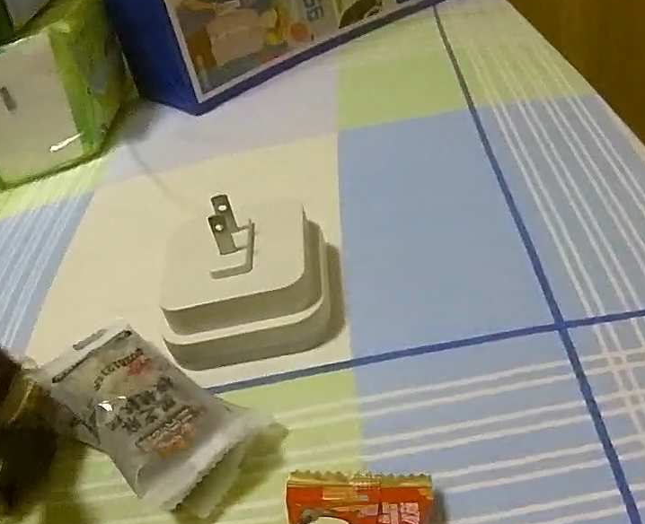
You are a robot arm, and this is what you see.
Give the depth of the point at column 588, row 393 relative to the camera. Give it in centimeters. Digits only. 20.7
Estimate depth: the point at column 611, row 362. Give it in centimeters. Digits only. 21.4
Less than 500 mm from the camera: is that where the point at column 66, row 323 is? yes
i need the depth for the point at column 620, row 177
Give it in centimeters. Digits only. 29.7
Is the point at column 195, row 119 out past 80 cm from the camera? no
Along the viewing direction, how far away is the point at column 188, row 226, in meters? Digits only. 0.275
